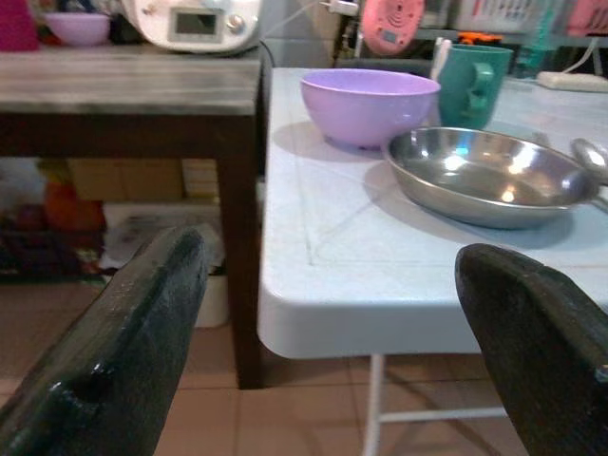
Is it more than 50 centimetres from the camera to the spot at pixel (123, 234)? Yes.
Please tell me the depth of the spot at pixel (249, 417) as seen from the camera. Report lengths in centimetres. 87.3 centimetres.
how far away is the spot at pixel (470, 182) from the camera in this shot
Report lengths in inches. 12.9 inches.
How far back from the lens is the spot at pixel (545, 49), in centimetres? 77.5 centimetres.
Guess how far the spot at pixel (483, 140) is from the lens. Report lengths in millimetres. 354 millimetres.
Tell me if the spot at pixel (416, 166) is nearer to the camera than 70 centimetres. Yes.
